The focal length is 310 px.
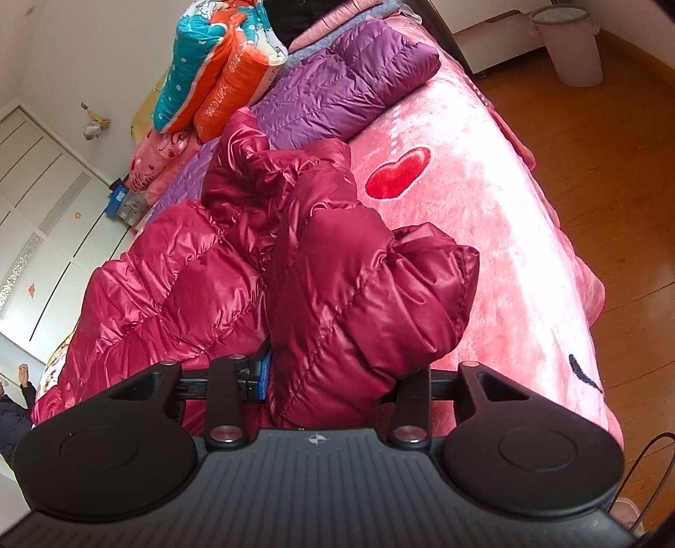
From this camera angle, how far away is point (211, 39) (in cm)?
80.2

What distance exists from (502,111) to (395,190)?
38.35 inches

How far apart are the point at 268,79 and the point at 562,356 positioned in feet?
3.882

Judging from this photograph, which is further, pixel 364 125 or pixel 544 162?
pixel 544 162

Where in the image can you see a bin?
(569, 42)

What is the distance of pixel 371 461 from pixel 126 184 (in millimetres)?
2677

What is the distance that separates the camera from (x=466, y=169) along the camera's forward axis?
192 millimetres

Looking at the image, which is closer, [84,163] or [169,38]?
[169,38]

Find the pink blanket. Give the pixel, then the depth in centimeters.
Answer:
[485, 219], 16.1 centimeters

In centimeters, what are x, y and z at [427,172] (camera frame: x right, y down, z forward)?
(7.5, -7.0, 20.8)

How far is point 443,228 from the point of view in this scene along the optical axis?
17.3 centimetres

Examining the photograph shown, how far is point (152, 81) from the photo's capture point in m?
1.512

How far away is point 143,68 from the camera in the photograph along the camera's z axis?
1.430 meters

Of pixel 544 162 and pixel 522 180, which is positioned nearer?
pixel 522 180

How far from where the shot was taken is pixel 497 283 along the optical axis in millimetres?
135

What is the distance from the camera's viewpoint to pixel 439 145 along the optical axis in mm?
219

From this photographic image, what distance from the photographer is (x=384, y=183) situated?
0.756 ft

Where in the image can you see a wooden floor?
[624, 176]

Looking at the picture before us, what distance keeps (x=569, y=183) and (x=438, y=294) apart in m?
0.771

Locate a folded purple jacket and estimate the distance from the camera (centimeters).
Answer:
[346,84], 28.7 centimeters

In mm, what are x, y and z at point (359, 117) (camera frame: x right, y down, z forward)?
(38, -158, 295)
